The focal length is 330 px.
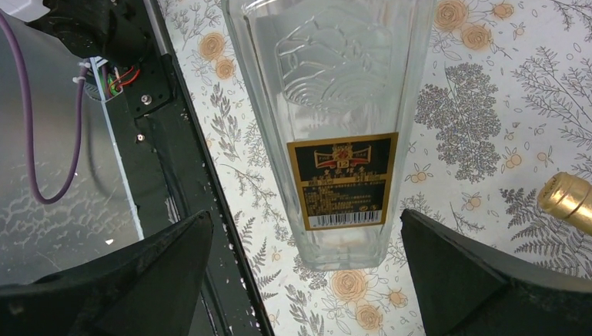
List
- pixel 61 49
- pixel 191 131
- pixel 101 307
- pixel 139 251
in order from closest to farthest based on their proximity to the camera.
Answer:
1. pixel 101 307
2. pixel 139 251
3. pixel 191 131
4. pixel 61 49

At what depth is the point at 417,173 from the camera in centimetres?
36.6

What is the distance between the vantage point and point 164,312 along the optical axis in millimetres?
101

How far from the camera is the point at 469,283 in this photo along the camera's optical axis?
8.4 cm

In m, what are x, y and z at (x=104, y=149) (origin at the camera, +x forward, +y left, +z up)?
(0.500, 0.283, 0.027)

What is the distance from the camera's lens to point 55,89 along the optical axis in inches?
21.46

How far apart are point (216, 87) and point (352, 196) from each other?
0.35 m

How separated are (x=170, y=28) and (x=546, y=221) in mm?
530

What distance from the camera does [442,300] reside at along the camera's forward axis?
10.2cm

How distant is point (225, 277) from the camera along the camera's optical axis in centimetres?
42.0

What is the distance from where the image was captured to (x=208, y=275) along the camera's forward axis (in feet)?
1.40

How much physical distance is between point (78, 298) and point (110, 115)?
50.4 centimetres

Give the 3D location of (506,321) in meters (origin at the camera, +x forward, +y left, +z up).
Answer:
(0.068, -0.045, -0.033)

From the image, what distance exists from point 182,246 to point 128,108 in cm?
44.2

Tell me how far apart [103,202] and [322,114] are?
47.2cm

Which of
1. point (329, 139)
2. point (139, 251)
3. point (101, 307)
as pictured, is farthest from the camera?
point (329, 139)

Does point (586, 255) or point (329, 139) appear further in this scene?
point (586, 255)

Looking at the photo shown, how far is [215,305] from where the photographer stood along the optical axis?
1.378 ft

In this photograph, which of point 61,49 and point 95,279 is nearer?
point 95,279

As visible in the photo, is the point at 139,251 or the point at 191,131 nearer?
the point at 139,251

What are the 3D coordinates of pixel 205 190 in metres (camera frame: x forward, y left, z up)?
(0.442, 0.119, -0.030)

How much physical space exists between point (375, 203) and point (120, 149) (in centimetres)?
44.2

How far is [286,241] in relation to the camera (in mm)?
403
